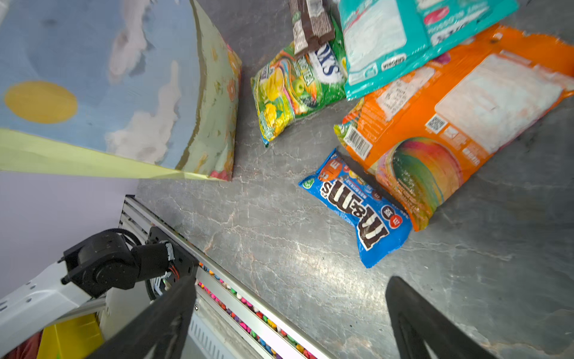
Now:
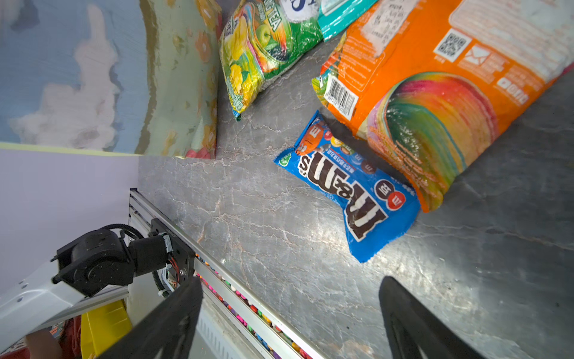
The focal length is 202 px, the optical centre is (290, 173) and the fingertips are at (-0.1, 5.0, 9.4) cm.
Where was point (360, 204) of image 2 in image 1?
[371, 221]
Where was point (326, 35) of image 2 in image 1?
[349, 97]
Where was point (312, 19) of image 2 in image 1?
[338, 83]
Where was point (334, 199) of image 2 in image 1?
[346, 218]
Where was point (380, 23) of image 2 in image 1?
[390, 99]
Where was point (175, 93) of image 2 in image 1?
[211, 123]
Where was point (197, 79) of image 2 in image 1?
[226, 113]
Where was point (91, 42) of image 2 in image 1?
[169, 85]
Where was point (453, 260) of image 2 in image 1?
[434, 268]
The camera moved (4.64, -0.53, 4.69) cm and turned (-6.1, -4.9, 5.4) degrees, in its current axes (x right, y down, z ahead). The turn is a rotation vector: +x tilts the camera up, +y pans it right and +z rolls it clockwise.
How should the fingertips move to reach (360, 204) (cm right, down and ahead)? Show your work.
In image 1: (371, 221)
Lens distortion: small
Corrected for the turn = (371, 221) rotated by (6.1, 4.9, -5.4) degrees = (393, 191)
Parallax in x = 393 - 360 = 33 px
Pixels from centre = 393 - 290 = 103 px
Depth = (focal length · move right - pixels from centre · move ahead) / parallax = (202 · 4.64 - 103 · 4.69) / 33 = (937.28 - 483.07) / 33 = 454.21 / 33 = 13.8 cm
Right of the camera = (x - centre x) · depth / focal length = (360 - 290) · 13.8 / 202 = 4.8 cm
Down from the camera = (y - centre y) · depth / focal length = (204 - 173) · 13.8 / 202 = 2.1 cm
From the fingertips = (right, down, depth) - fingertips = (4.8, 2.1, 13.8) - (-0.1, 5.0, 9.4) = (4.9, -2.9, 4.4) cm
If I closed now, would that point be between the fingertips? no
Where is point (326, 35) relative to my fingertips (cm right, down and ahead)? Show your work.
In image 1: (349, 97)
Lens distortion: small
Corrected for the turn = (349, 97) rotated by (6.1, 4.9, -5.4) degrees = (363, 62)
Parallax in x = 363 - 326 = 37 px
Pixels from centre = 363 - 290 = 73 px
Depth = (focal length · move right - pixels from centre · move ahead) / parallax = (202 · 4.64 - 73 · 4.69) / 37 = (937.28 - 342.37) / 37 = 594.91 / 37 = 16.1 cm
Right of the camera ≈ 2.9 cm
Down from the camera ≈ -10.3 cm
From the fingertips = (right, down, depth) - fingertips = (2.9, -10.3, 16.1) - (-0.1, 5.0, 9.4) = (3.0, -15.3, 6.7) cm
If I closed now, would that point be between the fingertips? no
